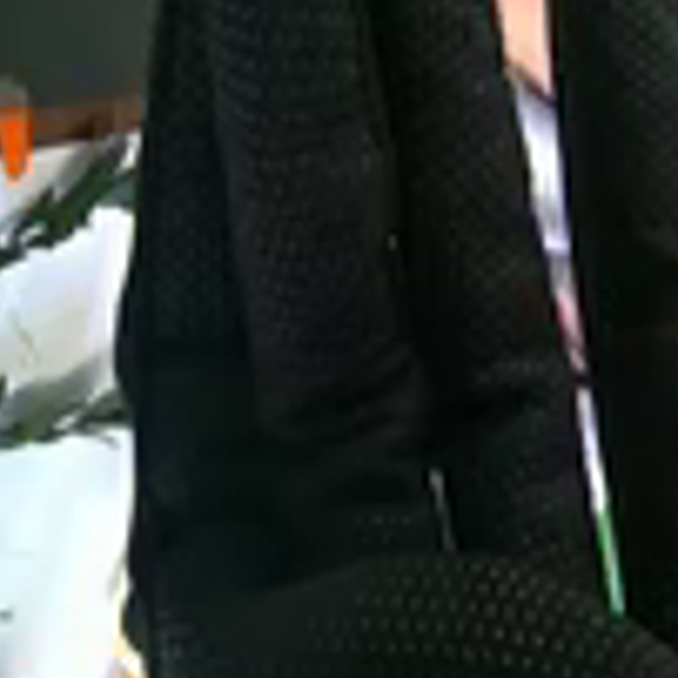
The z-distance from the camera to the point at x=30, y=224 is two hundred sixty-two millimetres.
The z-distance from the camera to the point at x=36, y=654 is two hundred seventy-two millimetres.
The point at x=10, y=580 lies at a distance from the point at x=16, y=117 of about eighty-one millimetres.
The range from the camera to the point at x=70, y=50 is two hundred seventy-eight millimetres.
Measured from the camera, the point at x=36, y=493 is two hundred sixty-nine millimetres away.
The real-world distance between the point at x=70, y=50 and the point at x=36, y=493 is approximately eighty-five millimetres.
